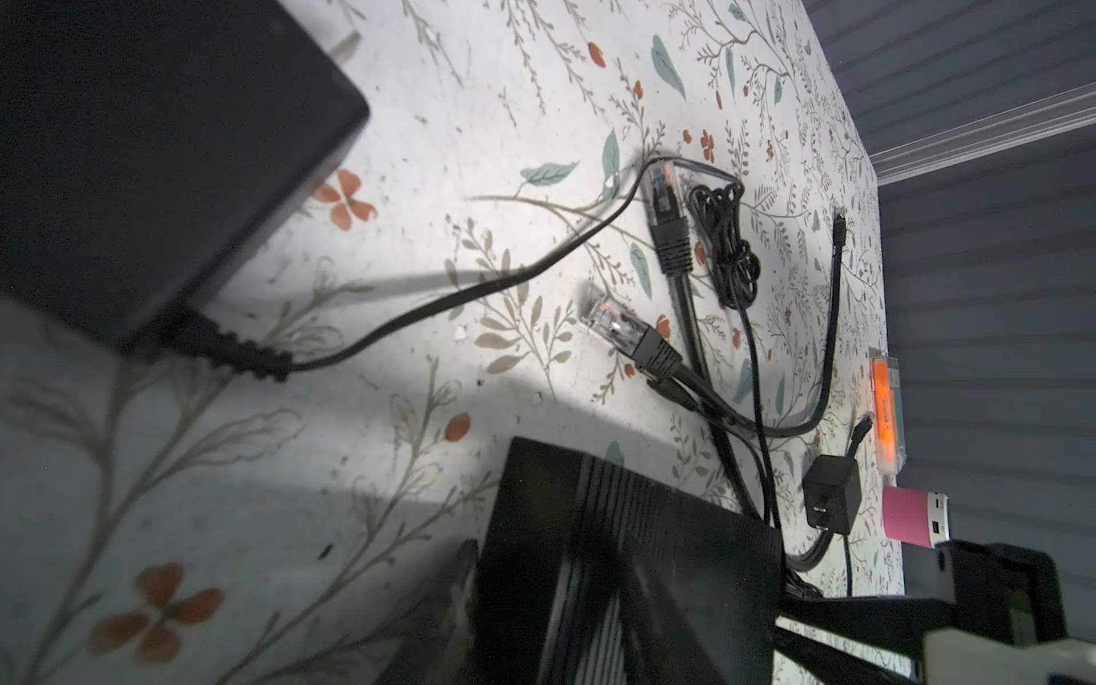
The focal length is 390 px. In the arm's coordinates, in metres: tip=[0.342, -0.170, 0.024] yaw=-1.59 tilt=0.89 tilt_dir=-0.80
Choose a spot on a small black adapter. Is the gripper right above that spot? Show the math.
Small black adapter: pixel (831, 481)
Where the gripper would land: (545, 565)
Gap right in the picture ≈ 0.274 m
Gap up in the picture ≈ -0.020 m, after correcting for the viewing angle (in raw pixels, the point is above the landing spot)
Picture right, in the arm's axes = (cos(yaw), sin(yaw)) = (cos(-1.59), sin(-1.59)) = (-0.019, -1.000)
Picture up, in the arm's axes = (-sin(yaw), cos(yaw)) = (1.000, -0.019)
Move = gap right * picture right + gap up * picture up = 0.274 * (-0.019, -1.000) + (-0.020) * (1.000, -0.019) = (-0.025, -0.274) m
New position = tip + move = (0.342, -0.170) + (-0.025, -0.274) = (0.317, -0.444) m
Distance to move = sqrt((-0.025)^2 + (-0.274)^2) = 0.275 m
Lined up (within 0.02 m)? 0.275 >= 0.02, so no
